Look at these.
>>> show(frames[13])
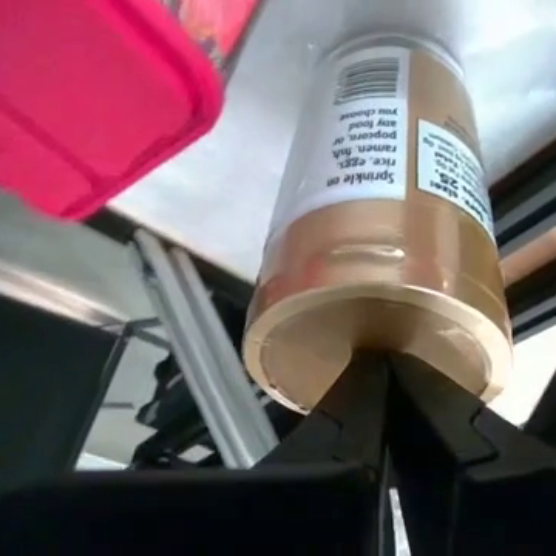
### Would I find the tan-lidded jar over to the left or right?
right

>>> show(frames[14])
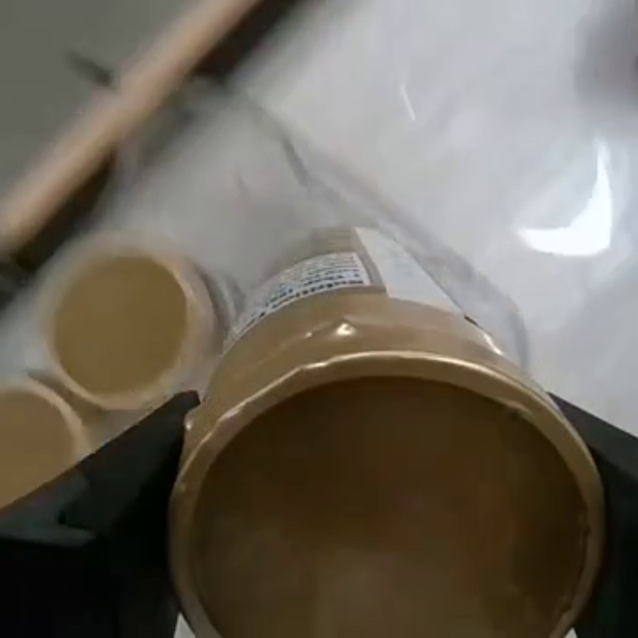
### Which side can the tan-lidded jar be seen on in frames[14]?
left

